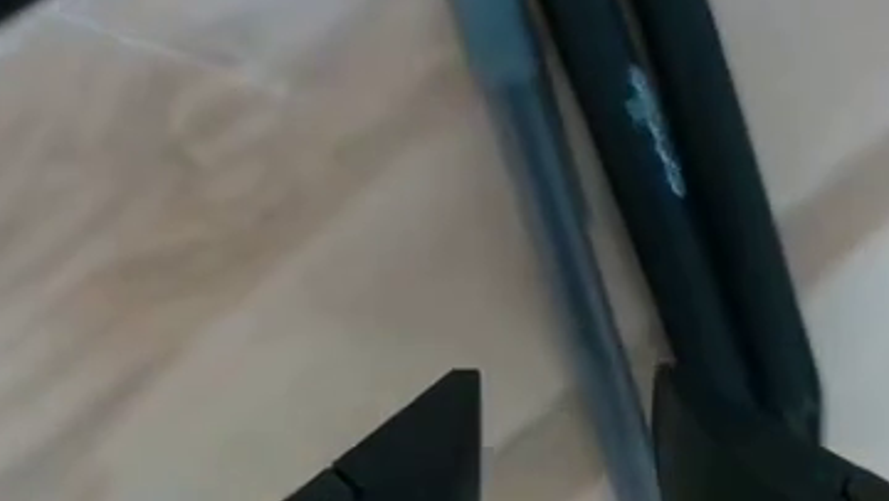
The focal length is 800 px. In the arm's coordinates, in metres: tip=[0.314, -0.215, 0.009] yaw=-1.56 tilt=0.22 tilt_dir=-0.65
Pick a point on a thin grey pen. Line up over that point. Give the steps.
Thin grey pen: pixel (544, 208)
Going straight down, the gripper lands at: (551, 372)
Gap right in the image ≈ -0.002 m
Gap up in the image ≈ 0.025 m
Image right, in the arm's axes = (cos(yaw), sin(yaw)) = (cos(-1.56), sin(-1.56)) = (0.011, -1.000)
Image up, in the arm's axes = (-sin(yaw), cos(yaw)) = (1.000, 0.011)
Move = gap right × image right + gap up × image up = -0.002 × (0.011, -1.000) + 0.025 × (1.000, 0.011) = (0.025, 0.002) m
Target = tip + move = (0.314, -0.215) + (0.025, 0.002) = (0.339, -0.213) m
Distance to move = √(0.025² + 0.002²) = 0.025 m
Lined up before moving (within 0.02 m)? 0.025 ≥ 0.02, so no
